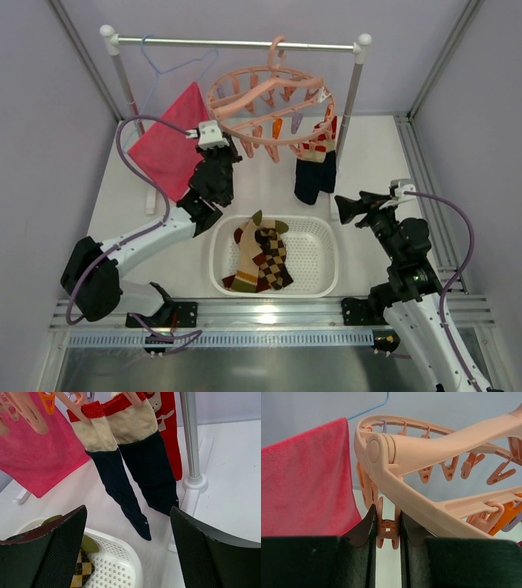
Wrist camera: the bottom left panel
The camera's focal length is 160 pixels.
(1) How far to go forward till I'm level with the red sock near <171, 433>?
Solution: About 0.187 m
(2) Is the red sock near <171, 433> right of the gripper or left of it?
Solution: Right
